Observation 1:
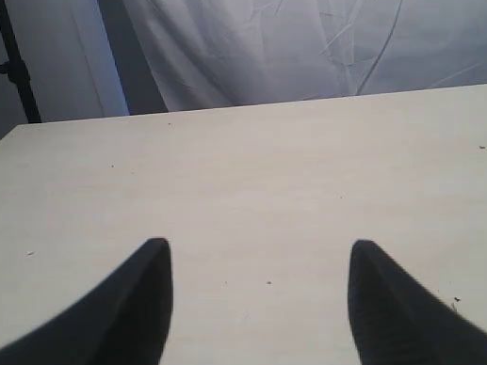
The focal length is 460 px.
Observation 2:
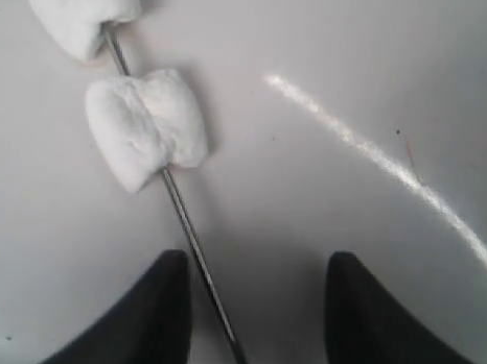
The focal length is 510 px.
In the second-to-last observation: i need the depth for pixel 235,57 around 33 inches
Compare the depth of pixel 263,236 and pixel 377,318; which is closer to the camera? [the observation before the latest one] pixel 377,318
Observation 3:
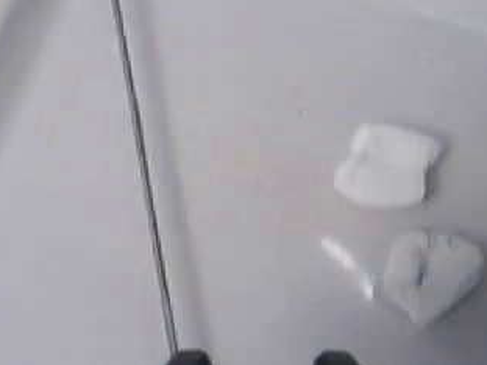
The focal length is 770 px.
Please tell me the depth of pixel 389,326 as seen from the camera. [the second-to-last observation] around 3 inches
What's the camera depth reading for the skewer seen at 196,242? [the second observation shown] around 5 inches
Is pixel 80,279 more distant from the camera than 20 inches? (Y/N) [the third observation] N
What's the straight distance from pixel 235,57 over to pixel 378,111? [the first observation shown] around 12 inches
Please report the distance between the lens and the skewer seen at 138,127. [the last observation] around 10 inches
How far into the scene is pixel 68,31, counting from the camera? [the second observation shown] around 5 inches
